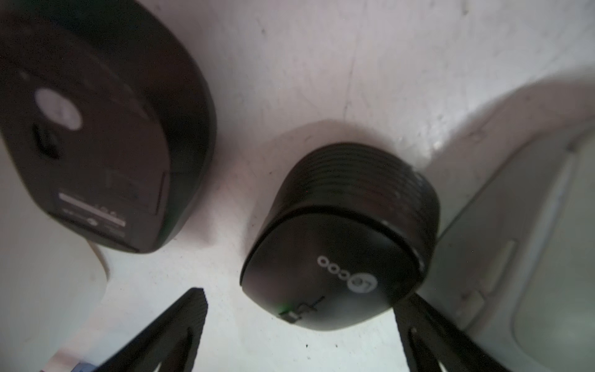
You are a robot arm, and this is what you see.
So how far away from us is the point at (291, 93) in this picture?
~7.3 cm
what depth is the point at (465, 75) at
~6.2 cm
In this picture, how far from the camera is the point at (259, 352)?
~16.1 cm
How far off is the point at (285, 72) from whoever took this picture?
~7.0 cm
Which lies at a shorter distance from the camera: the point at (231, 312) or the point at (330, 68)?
the point at (330, 68)
